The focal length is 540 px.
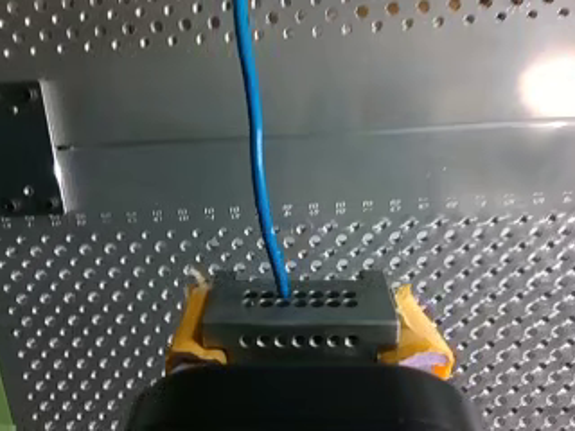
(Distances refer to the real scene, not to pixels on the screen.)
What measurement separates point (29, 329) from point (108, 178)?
15.0 cm

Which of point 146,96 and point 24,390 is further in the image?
point 24,390

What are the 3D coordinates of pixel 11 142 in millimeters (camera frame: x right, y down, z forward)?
(-203, -54, 403)

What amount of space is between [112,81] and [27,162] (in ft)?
0.294

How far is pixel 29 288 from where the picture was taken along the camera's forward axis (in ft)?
1.438

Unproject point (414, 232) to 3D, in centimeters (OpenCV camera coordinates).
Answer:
(9.4, 1.3, 40.1)

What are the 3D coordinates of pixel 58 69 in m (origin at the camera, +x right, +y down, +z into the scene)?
(-0.163, -0.104, 0.390)

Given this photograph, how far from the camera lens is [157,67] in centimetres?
38.5

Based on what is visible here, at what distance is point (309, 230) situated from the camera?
0.407 m

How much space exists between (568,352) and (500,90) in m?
0.209

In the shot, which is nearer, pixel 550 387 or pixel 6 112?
pixel 6 112

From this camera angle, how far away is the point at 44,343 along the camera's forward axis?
449mm

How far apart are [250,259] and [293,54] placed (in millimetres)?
154

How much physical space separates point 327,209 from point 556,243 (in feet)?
0.551

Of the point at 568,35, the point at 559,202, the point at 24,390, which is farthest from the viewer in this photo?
the point at 24,390

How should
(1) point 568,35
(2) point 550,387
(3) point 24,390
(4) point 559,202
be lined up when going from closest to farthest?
(1) point 568,35, (4) point 559,202, (2) point 550,387, (3) point 24,390

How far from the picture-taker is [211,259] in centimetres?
41.9

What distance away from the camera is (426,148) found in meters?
0.385

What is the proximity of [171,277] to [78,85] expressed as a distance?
0.157 m

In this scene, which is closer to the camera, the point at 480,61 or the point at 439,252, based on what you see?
the point at 480,61

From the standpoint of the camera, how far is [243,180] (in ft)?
1.316

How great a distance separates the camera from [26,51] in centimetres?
38.9

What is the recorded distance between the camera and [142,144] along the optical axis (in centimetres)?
40.0
